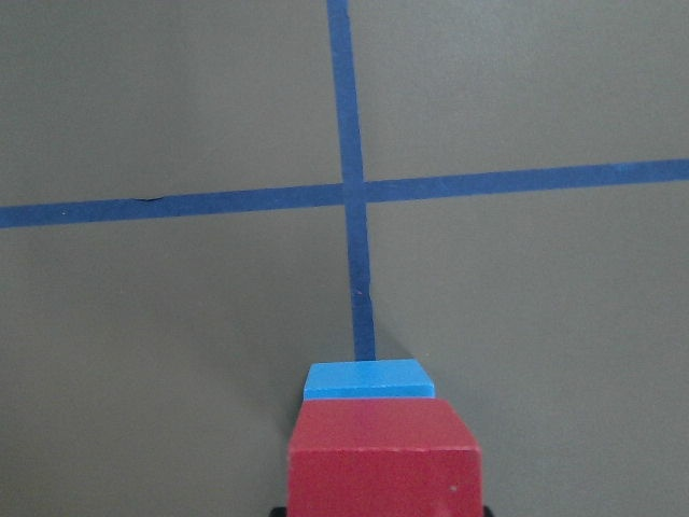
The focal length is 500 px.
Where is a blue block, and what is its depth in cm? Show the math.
Pixel: (391, 377)
Opposite edges: (306, 380), (428, 377)
Size in pixels = √((428 − 306)² + (380 − 377)²) = 122 px
True size ≈ 4.9 cm
Distance from the camera = focal length × true size ÷ size in pixels = 500 × 4.9 ÷ 122 = 20.1 cm
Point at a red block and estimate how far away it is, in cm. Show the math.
Pixel: (367, 457)
Opposite edges: (290, 457), (479, 457)
Size in pixels = 479 − 290 = 189 px
True size ≈ 5.0 cm
Distance from the camera = focal length × true size ÷ size in pixels = 500 × 5.0 ÷ 189 = 13.2 cm
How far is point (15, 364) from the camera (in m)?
0.237
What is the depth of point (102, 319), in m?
0.237
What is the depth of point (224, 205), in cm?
23.6
